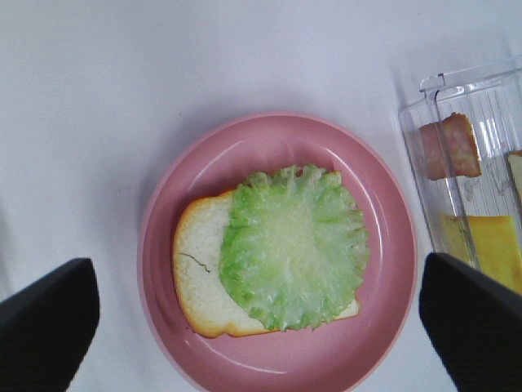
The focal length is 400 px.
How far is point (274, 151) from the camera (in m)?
0.305
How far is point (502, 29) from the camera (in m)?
0.382
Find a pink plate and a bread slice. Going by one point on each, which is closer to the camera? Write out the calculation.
Pink plate: pixel (330, 358), depth ≈ 31.0 cm
Bread slice: pixel (210, 310), depth ≈ 27.2 cm
Comparison: 27.2 < 31.0
Answer: bread slice
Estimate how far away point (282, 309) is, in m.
0.282
